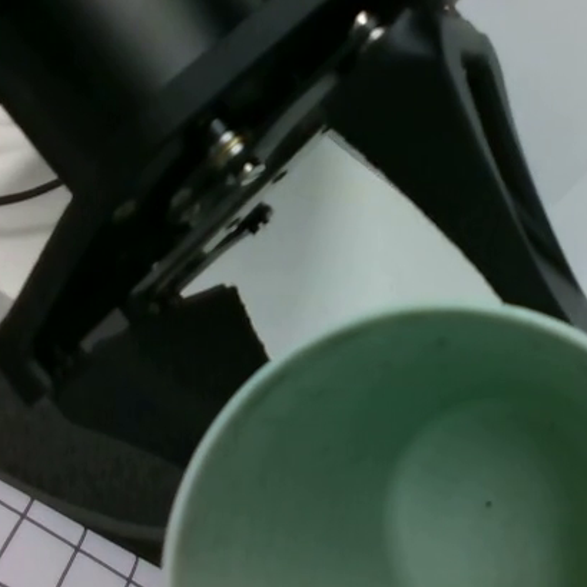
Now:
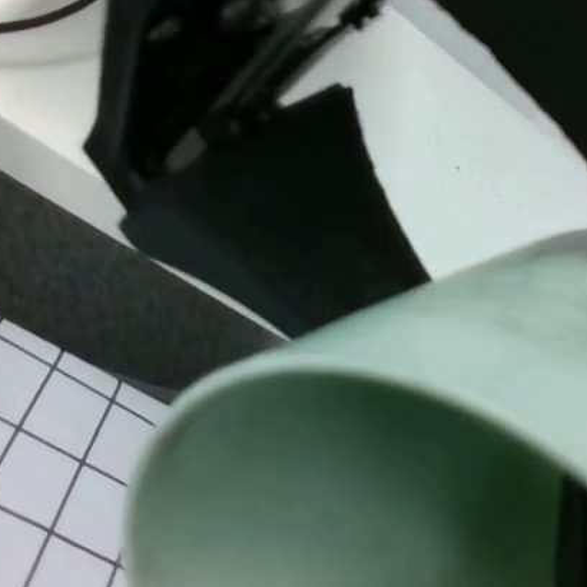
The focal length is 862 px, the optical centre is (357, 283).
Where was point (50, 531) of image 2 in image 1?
out of view
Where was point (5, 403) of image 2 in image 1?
out of view
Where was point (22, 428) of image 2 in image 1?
out of view
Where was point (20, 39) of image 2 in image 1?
[10, 210]
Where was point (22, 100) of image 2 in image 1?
[8, 267]
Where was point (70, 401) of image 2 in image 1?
[37, 549]
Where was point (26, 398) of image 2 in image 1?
out of view
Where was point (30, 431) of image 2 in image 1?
out of view
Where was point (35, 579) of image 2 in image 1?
out of view
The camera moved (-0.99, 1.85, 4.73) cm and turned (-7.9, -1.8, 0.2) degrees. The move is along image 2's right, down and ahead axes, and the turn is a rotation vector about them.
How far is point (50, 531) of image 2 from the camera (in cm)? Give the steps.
In image 1: out of view, so can't triangulate
Depth ≈ 43.4 cm
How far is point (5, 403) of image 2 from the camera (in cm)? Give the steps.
In image 1: out of view, so can't triangulate
Depth ≈ 46.0 cm
